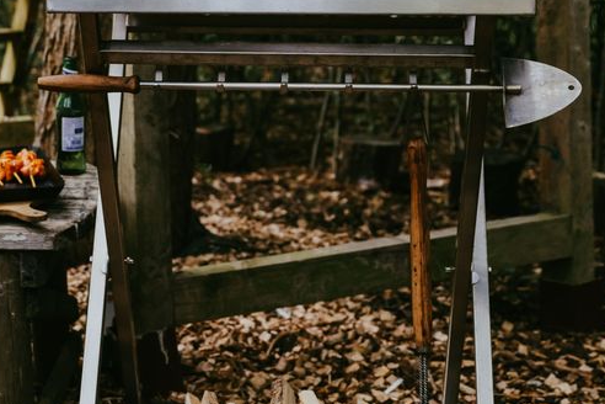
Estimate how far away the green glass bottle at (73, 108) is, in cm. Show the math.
Edges: (70, 56), (73, 175)
Real span: about 35.4 cm
Span in pixels = sqrt((73 - 70)^2 + (175 - 56)^2) = 119 px
Focal length: about 1280 px
Depth = focal length * real span / span in pixels = 1280 * 35.4 / 119 = 380.8 cm
